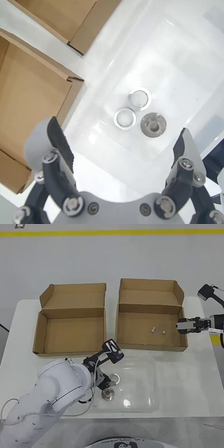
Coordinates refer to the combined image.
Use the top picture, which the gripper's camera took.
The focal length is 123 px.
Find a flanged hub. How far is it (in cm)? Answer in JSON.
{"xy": [153, 125], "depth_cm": 25.9}
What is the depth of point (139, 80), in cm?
25.6
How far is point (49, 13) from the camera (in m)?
0.239
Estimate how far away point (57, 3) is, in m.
0.234
